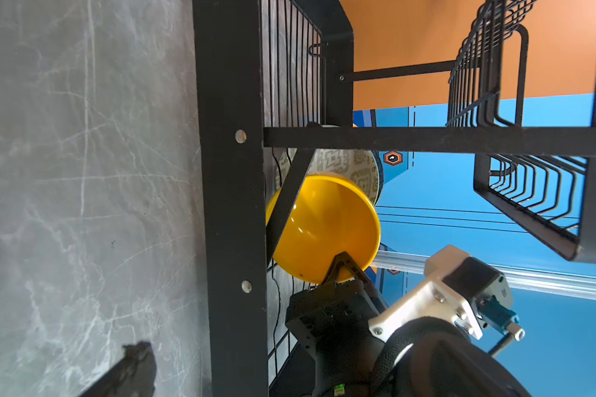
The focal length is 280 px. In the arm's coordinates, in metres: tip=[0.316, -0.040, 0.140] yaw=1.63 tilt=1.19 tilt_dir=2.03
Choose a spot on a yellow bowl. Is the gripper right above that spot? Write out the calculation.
Yellow bowl: pixel (334, 223)
Where the gripper would land: (56, 293)
Error right in the image ≈ 0.206 m
Error up in the image ≈ 0.005 m
Image right, in the arm's axes = (cos(yaw), sin(yaw)) = (cos(1.63), sin(1.63)) = (-0.059, 0.998)
Image up, in the arm's axes = (-sin(yaw), cos(yaw)) = (-0.998, -0.059)
Move = error right × image right + error up × image up = 0.206 × (-0.059, 0.998) + 0.005 × (-0.998, -0.059) = (-0.017, 0.205) m
Target = tip + move = (0.316, -0.040) + (-0.017, 0.205) = (0.299, 0.165) m
Distance to move = √((-0.017)² + 0.205²) = 0.206 m
Lined up (within 0.02 m)? 0.206 ≥ 0.02, so no
